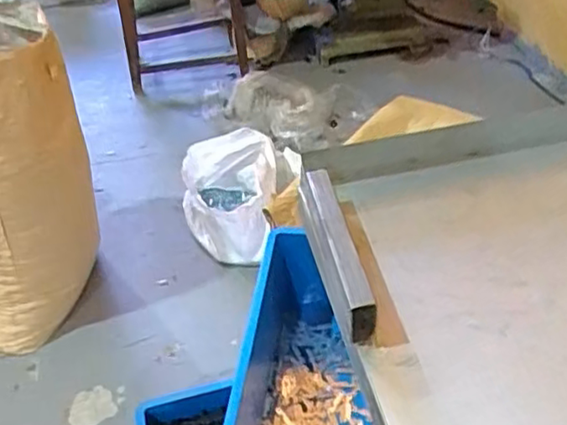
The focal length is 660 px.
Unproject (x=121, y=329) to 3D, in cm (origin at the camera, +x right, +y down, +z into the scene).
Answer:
(-39.1, 28.3, 159.2)

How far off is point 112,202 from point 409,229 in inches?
63.45

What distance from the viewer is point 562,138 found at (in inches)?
27.01

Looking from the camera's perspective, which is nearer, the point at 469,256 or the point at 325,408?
the point at 469,256

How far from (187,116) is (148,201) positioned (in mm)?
604

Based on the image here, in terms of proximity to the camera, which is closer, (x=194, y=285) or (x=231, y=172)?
(x=194, y=285)

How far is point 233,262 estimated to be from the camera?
1.788 metres

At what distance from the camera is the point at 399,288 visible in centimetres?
53.2

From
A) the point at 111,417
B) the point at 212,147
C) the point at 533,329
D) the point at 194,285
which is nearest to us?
the point at 533,329

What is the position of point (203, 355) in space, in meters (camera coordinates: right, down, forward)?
(-0.188, 0.335, 1.550)

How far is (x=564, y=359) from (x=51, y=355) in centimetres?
132.2

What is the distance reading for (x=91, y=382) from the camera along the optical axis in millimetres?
1497

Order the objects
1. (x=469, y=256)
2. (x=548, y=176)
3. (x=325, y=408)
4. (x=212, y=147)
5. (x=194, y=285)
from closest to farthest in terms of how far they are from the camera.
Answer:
(x=469, y=256) < (x=548, y=176) < (x=325, y=408) < (x=194, y=285) < (x=212, y=147)

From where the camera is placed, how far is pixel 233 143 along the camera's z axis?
6.241 feet

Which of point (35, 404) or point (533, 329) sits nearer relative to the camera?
point (533, 329)

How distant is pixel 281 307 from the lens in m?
1.262

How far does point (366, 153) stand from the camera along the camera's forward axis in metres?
0.639

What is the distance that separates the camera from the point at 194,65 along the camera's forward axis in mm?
2761

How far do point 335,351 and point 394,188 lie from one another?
2.185 feet

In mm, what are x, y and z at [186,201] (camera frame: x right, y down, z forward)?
(-281, -32, 1915)

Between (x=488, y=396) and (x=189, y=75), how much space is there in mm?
2502

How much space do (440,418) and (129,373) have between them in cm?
119.5

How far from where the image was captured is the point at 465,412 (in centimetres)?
43.6
